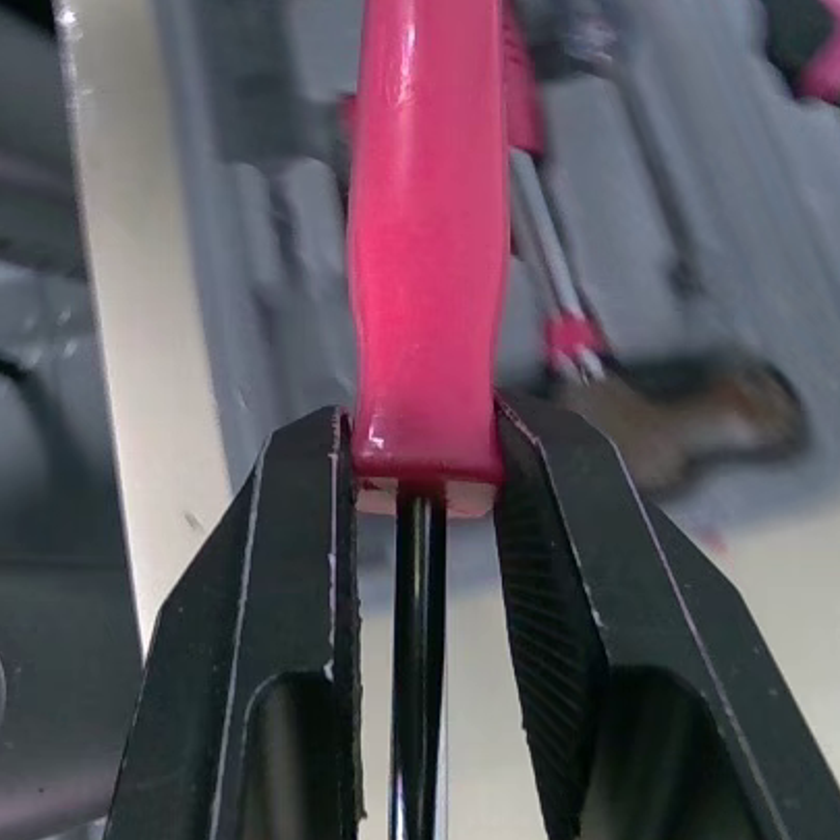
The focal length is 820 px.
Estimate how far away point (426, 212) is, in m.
0.098
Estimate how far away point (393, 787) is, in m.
0.082
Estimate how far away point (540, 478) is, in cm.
7.5
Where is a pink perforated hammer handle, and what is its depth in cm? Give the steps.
Position in the image: (430, 241)
Endpoints: (351, 215), (507, 215)
Apparent size = 507 - 351 = 156 px
Physical size ≈ 1.9 cm
Depth = focal length · physical size / apparent size = 820 · 1.9 / 156 = 10.0 cm
